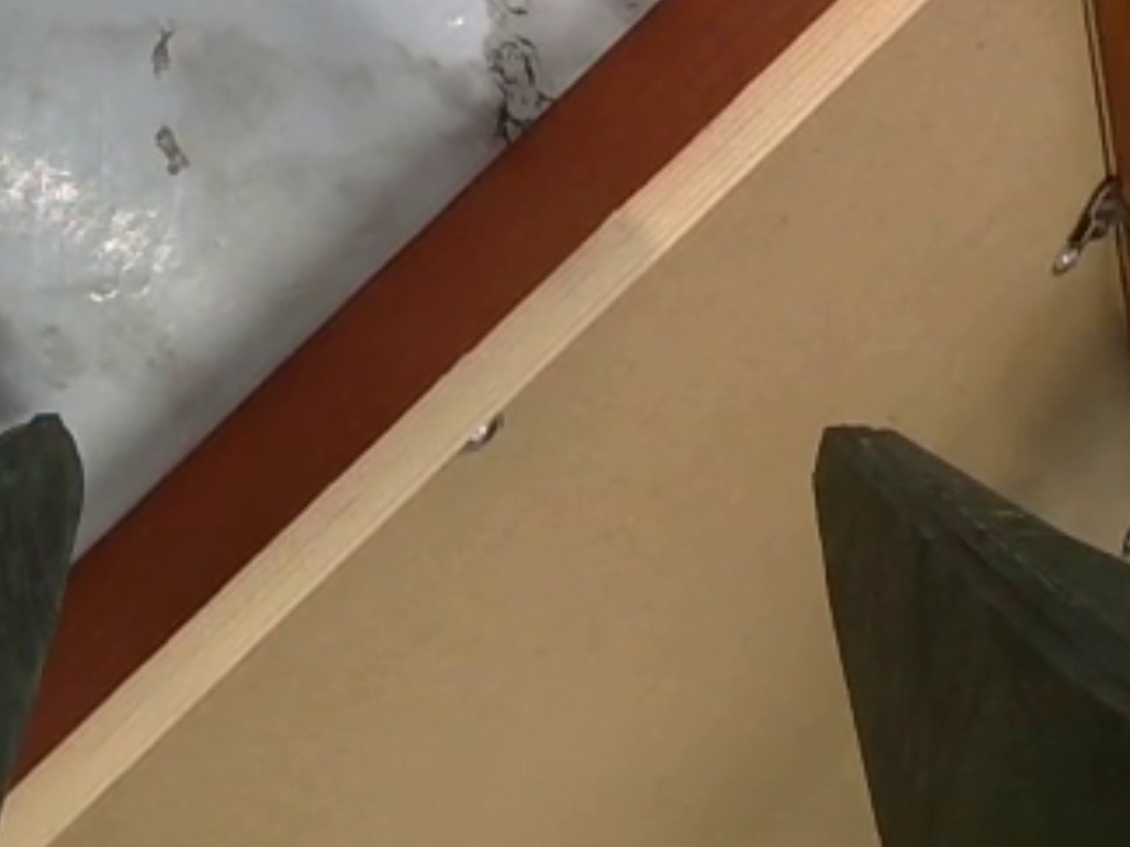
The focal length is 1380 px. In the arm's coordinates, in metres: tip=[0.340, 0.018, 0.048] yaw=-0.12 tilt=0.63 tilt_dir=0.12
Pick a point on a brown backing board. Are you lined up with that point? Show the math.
Brown backing board: at (498, 813)
Where the gripper would land if lowered straight down: (307, 297)
Gap right in the image ≈ 0.023 m
Gap up in the image ≈ -0.150 m
Image right, in the arm's axes = (cos(yaw), sin(yaw)) = (cos(-0.12), sin(-0.12)) = (0.993, -0.120)
Image up, in the arm's axes = (-sin(yaw), cos(yaw)) = (0.120, 0.993)
Move = gap right × image right + gap up × image up = 0.023 × (0.993, -0.120) + (-0.150) × (0.120, 0.993) = (0.005, -0.152) m
New position = tip + move = (0.340, 0.018) + (0.005, -0.152) = (0.345, -0.134) m
Distance to move = √(0.005² + (-0.152)²) = 0.152 m
Lined up (within 0.02 m)? 0.152 ≥ 0.02, so no
